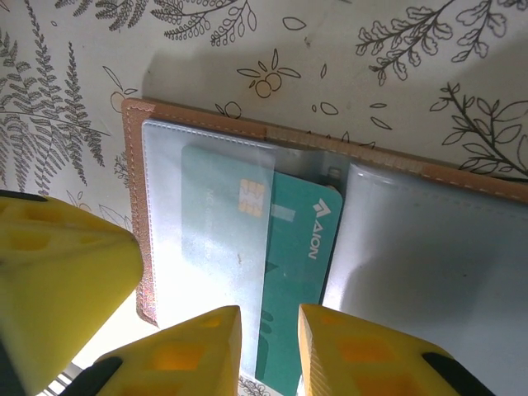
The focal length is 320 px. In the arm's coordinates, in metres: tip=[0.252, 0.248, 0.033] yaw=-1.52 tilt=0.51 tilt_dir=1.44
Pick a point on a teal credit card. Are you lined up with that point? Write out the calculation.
Teal credit card: pixel (305, 206)
Where the gripper would land: (289, 296)
Offset right in the image ≈ 0.006 m
Offset up in the image ≈ 0.032 m
Image right, in the arm's axes = (cos(yaw), sin(yaw)) = (cos(-1.52), sin(-1.52)) = (0.051, -0.999)
Image up, in the arm's axes = (-sin(yaw), cos(yaw)) = (0.999, 0.051)
Move = offset right × image right + offset up × image up = 0.006 × (0.051, -0.999) + 0.032 × (0.999, 0.051) = (0.032, -0.004) m
Goal = tip + move = (0.252, 0.248) + (0.032, -0.004) = (0.284, 0.244) m
Distance to move = √(0.032² + (-0.004)²) = 0.032 m
Lined up (within 0.02 m)? 0.032 ≥ 0.02, so no
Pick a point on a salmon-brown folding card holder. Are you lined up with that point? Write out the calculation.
Salmon-brown folding card holder: pixel (402, 242)
Where the gripper would land: (289, 296)
Offset right in the image ≈ 0.031 m
Offset up in the image ≈ 0.025 m
Image right, in the arm's axes = (cos(yaw), sin(yaw)) = (cos(-1.52), sin(-1.52)) = (0.051, -0.999)
Image up, in the arm's axes = (-sin(yaw), cos(yaw)) = (0.999, 0.051)
Move = offset right × image right + offset up × image up = 0.031 × (0.051, -0.999) + 0.025 × (0.999, 0.051) = (0.027, -0.030) m
Goal = tip + move = (0.252, 0.248) + (0.027, -0.030) = (0.279, 0.218) m
Distance to move = √(0.027² + (-0.030)²) = 0.040 m
Lined up (within 0.02 m)? 0.040 ≥ 0.02, so no
